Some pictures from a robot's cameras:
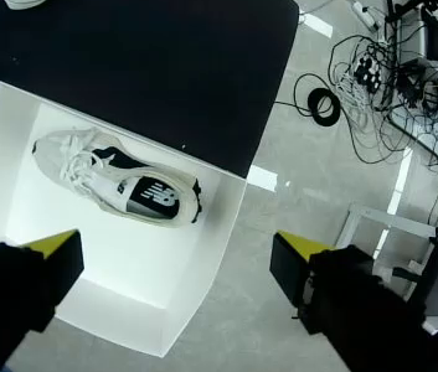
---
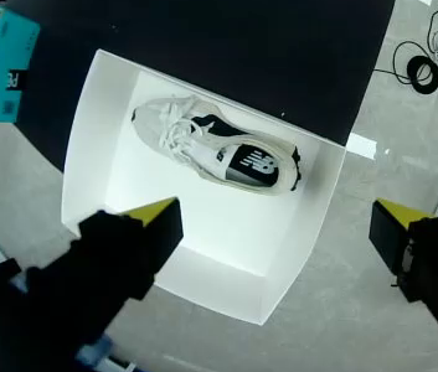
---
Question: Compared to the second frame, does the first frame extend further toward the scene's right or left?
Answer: Right

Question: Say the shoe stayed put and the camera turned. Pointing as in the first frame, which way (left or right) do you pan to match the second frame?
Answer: Left

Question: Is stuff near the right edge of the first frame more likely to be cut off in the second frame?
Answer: Yes

